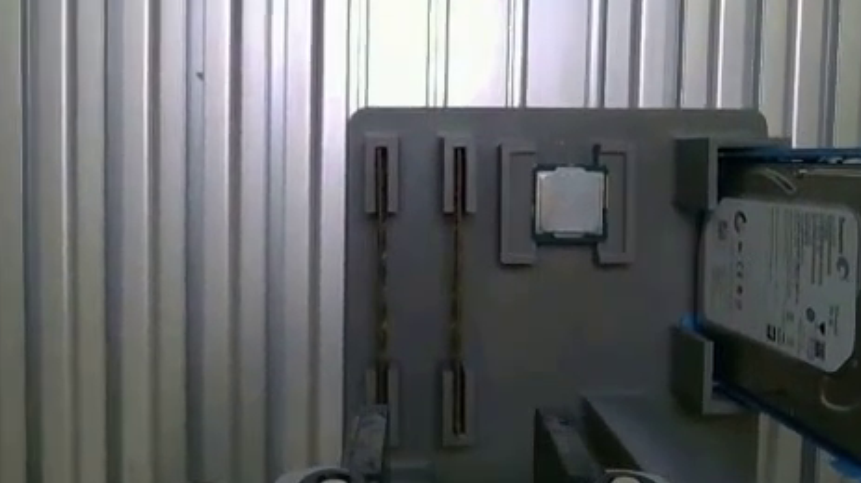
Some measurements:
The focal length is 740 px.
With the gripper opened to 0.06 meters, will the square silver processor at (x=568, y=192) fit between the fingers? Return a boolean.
True
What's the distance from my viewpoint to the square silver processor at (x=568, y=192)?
The square silver processor at (x=568, y=192) sits about 34.7 centimeters away.
